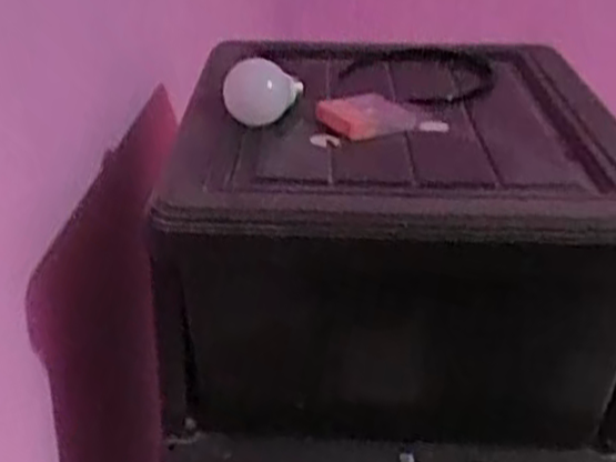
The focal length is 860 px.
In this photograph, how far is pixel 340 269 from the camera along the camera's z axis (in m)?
0.592

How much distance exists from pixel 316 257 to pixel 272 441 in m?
0.188

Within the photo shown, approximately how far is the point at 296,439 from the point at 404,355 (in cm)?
11.0

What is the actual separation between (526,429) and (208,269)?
1.029 ft

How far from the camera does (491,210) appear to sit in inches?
22.27

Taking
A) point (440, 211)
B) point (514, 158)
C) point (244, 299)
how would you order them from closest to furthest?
point (440, 211), point (244, 299), point (514, 158)

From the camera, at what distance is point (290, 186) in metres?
0.586

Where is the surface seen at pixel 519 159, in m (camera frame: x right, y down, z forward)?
(0.176, -0.059, 0.721)

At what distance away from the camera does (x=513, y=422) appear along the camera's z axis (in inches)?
28.28

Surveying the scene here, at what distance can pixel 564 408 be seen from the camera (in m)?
0.700

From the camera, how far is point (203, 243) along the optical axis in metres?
0.578

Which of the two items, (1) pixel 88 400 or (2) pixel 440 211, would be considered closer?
(2) pixel 440 211

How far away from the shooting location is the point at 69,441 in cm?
116.9

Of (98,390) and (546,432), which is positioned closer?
(546,432)

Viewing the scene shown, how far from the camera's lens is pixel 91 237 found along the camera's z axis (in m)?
0.955

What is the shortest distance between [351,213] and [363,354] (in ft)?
0.535

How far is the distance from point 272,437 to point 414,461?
0.388 ft

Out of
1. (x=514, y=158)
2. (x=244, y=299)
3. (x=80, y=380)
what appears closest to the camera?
(x=244, y=299)

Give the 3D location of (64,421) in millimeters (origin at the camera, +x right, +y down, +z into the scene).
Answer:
(-329, 257, 1149)

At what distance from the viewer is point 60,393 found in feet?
3.701

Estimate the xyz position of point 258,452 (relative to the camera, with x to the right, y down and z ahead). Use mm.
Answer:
(-40, 179, 693)

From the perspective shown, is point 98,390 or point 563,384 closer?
point 563,384

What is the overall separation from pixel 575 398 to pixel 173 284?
33.0 cm
